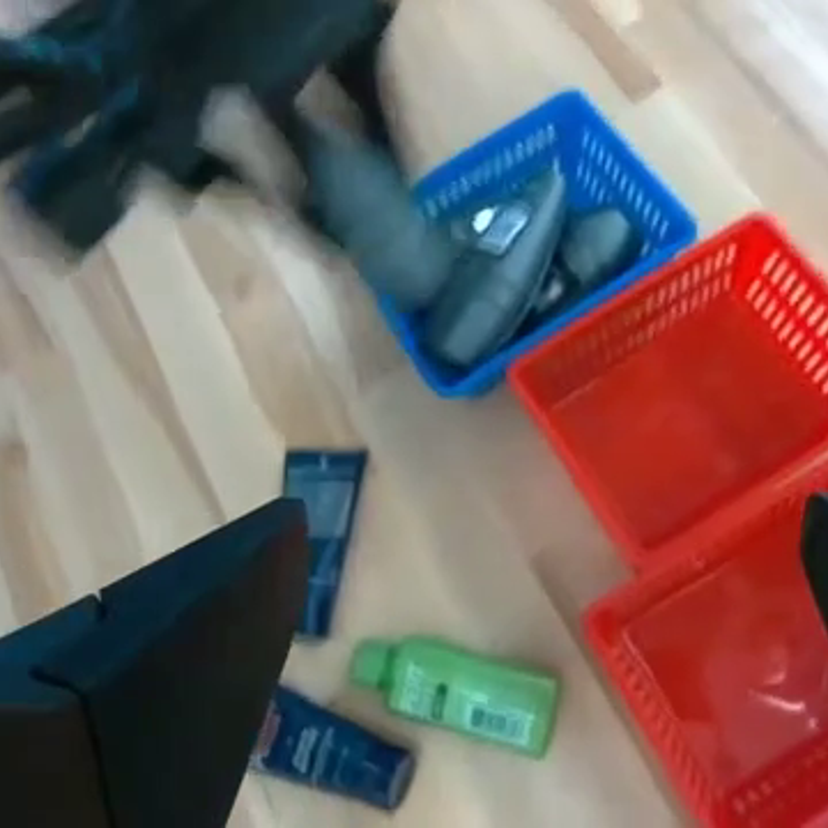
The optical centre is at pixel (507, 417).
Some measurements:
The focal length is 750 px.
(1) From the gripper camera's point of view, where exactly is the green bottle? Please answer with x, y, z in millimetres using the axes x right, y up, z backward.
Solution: -23, -125, -342
